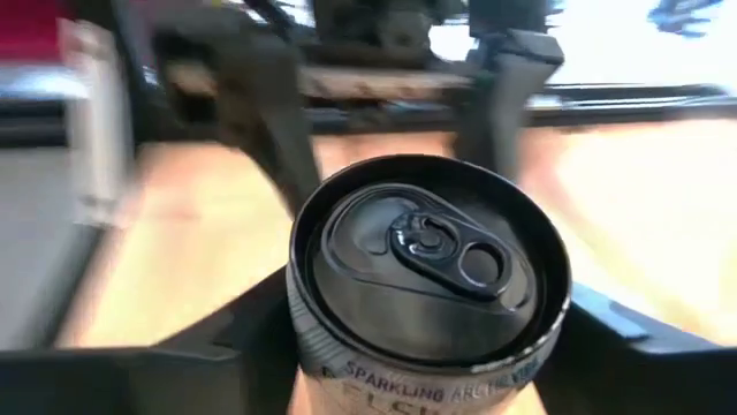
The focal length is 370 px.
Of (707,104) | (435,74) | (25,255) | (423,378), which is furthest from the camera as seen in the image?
(707,104)

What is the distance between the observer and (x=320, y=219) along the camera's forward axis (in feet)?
0.275

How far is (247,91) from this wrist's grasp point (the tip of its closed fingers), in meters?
0.085

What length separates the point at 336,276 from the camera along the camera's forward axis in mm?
74

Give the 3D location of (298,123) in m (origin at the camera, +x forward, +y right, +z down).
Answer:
(0.137, -0.028, -0.030)

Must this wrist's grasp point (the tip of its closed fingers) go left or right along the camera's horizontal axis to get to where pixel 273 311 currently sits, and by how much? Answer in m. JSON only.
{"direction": "left", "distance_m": 0.031}

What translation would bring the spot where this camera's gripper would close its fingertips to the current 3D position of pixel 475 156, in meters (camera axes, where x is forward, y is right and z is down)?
(0.068, 0.037, -0.043)

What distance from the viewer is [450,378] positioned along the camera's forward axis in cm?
6.5

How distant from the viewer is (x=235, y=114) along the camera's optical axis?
0.472 ft

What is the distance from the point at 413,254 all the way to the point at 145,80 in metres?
0.339

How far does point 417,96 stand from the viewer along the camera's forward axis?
0.575 ft

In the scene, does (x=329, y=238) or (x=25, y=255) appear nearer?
(x=329, y=238)

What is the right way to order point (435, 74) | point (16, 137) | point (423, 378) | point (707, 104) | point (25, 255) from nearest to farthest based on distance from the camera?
point (423, 378)
point (435, 74)
point (25, 255)
point (16, 137)
point (707, 104)

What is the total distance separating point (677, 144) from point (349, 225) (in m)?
0.507

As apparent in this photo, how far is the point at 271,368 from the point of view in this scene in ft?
0.241

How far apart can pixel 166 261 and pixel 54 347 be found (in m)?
0.077

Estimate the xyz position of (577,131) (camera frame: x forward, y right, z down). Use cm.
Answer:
(44.4, 24.2, -9.0)

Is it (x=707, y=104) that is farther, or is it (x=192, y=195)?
(x=707, y=104)

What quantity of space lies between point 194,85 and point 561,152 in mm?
383

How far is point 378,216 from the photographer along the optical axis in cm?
8.3

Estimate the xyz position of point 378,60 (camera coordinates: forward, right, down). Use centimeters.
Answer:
(16.0, 0.1, -6.3)

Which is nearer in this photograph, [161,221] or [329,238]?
[329,238]

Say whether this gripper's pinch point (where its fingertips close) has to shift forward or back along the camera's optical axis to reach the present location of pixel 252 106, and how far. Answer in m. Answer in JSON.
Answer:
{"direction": "forward", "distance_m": 0.027}

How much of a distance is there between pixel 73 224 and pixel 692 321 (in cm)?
46.3

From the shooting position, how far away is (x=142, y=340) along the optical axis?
8.78 inches

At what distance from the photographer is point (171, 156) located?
367mm

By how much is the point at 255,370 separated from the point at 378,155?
328mm
